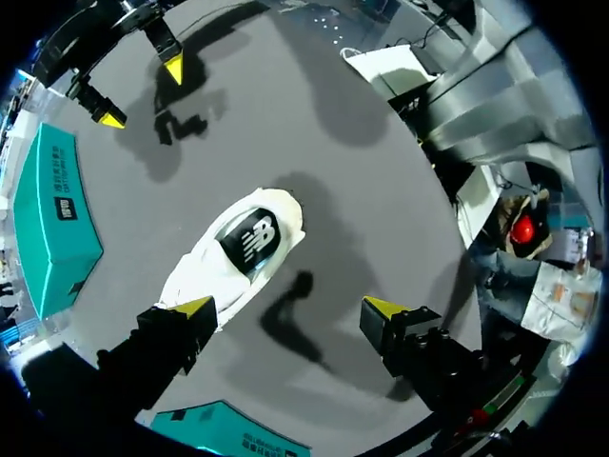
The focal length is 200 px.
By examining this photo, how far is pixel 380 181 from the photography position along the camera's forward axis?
0.986 ft

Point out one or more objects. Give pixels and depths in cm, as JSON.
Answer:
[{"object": "shoe", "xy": [239, 251], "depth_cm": 25.1}]

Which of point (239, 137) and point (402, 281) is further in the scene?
point (402, 281)

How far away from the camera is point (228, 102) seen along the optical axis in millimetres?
277

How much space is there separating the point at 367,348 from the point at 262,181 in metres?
0.35

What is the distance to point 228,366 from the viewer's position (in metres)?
0.29

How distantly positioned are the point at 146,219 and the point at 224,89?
259 millimetres

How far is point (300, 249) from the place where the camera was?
294 millimetres

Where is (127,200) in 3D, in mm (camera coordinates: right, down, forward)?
(-304, -47, 266)

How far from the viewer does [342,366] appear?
0.31 meters

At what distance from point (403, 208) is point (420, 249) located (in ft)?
0.27

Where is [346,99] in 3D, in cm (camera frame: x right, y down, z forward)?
(8.8, -22.1, 29.2)

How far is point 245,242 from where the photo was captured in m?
0.25

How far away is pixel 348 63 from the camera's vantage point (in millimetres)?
290

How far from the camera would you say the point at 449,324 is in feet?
1.07

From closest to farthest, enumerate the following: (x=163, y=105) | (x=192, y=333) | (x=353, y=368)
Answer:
(x=192, y=333) → (x=163, y=105) → (x=353, y=368)

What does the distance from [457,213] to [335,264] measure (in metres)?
0.59

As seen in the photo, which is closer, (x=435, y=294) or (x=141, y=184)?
(x=141, y=184)
